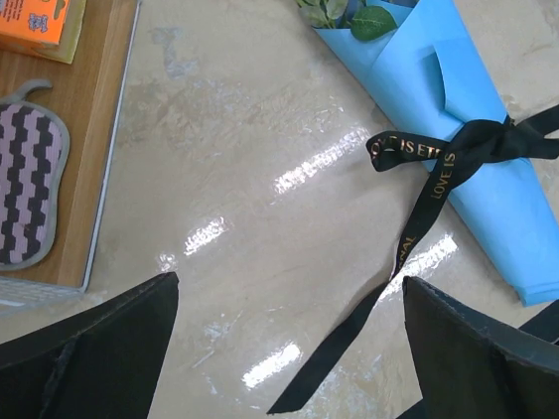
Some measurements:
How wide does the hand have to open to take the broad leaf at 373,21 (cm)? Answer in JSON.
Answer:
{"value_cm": 3.5}
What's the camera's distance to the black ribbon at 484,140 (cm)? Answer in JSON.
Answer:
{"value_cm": 33.8}
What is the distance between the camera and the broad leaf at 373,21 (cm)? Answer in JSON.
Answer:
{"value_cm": 33.0}
